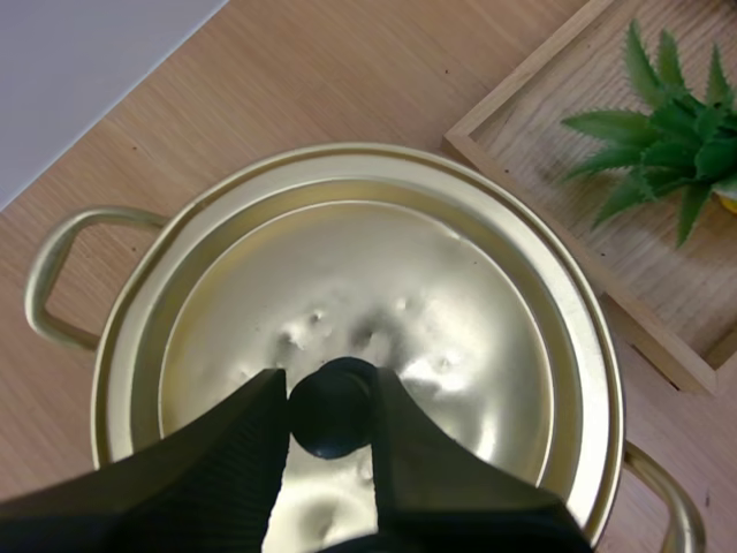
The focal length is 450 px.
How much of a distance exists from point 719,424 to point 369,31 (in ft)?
0.849

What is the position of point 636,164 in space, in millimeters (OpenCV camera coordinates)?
(102, -41, 173)

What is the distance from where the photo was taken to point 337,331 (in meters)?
0.148

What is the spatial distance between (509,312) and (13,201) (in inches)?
10.45

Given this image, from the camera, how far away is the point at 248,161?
0.777ft

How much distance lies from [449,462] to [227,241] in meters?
0.116

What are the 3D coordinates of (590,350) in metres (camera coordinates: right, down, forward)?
(0.068, 0.026, 0.142)

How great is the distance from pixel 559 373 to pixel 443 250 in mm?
55

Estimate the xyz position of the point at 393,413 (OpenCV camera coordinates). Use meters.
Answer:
(0.004, 0.029, 0.092)

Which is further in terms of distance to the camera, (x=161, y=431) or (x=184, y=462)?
(x=161, y=431)

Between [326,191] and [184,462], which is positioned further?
[326,191]

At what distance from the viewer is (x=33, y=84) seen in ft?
0.694

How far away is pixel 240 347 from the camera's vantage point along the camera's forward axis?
0.503ft

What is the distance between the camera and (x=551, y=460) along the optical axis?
0.142 meters

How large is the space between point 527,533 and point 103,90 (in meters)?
0.274

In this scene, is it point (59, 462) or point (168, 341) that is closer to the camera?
point (168, 341)

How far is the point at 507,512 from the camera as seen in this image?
2.01 inches

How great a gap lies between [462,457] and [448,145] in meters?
0.164

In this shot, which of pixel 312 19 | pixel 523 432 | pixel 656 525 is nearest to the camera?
pixel 523 432

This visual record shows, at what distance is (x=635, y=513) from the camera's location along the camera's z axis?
0.663ft

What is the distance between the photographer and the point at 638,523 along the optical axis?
0.202 metres

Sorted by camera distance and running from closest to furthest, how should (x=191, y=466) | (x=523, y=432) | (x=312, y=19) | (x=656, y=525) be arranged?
(x=191, y=466)
(x=523, y=432)
(x=656, y=525)
(x=312, y=19)

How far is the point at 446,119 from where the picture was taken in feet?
0.760
